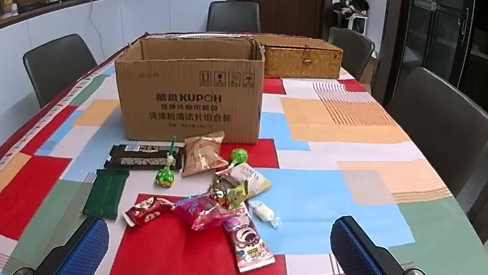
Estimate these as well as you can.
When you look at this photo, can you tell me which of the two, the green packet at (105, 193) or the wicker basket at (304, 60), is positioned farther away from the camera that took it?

wicker basket

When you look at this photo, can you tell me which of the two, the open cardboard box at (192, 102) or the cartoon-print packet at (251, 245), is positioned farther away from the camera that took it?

open cardboard box

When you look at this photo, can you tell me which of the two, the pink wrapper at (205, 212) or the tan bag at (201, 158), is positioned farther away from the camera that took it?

tan bag

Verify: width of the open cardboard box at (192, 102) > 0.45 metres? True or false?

false

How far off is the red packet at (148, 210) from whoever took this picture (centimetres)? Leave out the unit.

30.6

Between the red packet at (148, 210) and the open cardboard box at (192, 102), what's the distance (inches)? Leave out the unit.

7.1

